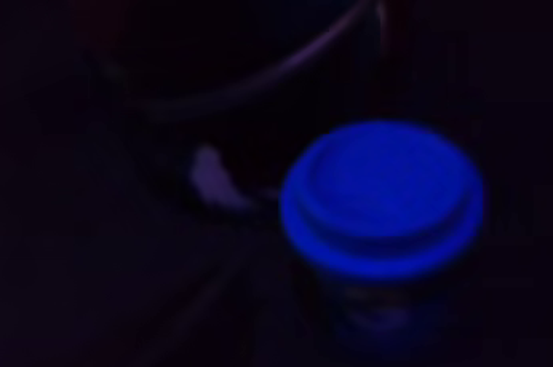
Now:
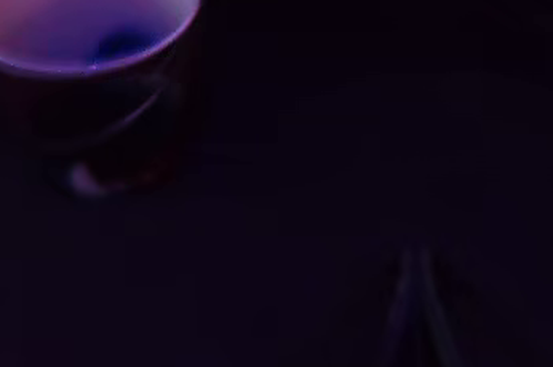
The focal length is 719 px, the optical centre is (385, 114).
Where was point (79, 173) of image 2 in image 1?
[203, 167]
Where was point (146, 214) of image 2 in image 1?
hidden
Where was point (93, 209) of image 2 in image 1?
[226, 232]
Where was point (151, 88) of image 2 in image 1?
out of view
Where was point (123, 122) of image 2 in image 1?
[291, 60]
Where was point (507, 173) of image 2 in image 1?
out of view
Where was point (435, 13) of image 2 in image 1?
out of view
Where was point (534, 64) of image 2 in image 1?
out of view
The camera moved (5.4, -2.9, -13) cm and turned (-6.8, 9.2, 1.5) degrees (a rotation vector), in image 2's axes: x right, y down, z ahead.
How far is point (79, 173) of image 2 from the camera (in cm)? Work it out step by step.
Match in image 1: (203, 167)
Lens distortion: small
Corrected for the turn = (203, 167) rotated by (6.8, -9.2, -1.5) degrees = (75, 89)
Parallax in y = 89 − 173 = -84 px
Pixels from centre = 89 − 114 = -25 px
Depth = (focal length × move down − pixels from centre × move ahead) ÷ parallax = (719 × (-2.9) − (-25) × (-13)) ÷ (-84) = (-2085.1 − 325) ÷ (-84) = -2410.1 ÷ (-84) = 28.7 cm
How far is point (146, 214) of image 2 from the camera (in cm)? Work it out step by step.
Match in image 1: hidden, so can't triangulate
Depth ≈ 29.4 cm
